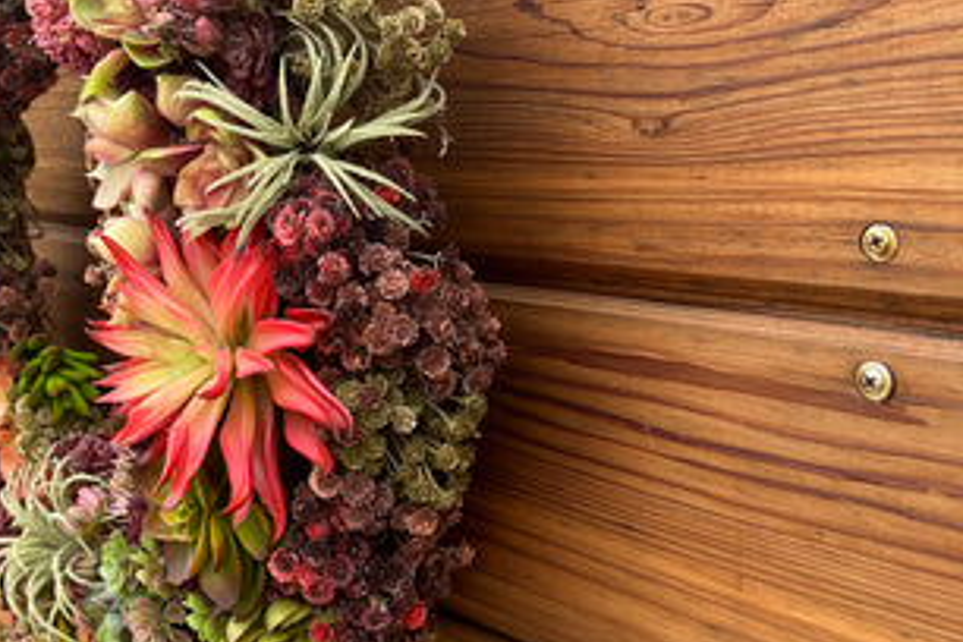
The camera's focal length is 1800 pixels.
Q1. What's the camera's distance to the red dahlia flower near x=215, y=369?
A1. 73.0 cm

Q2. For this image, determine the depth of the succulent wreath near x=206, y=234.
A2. 75.9 cm

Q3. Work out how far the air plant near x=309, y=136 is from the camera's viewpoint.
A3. 73.8 cm

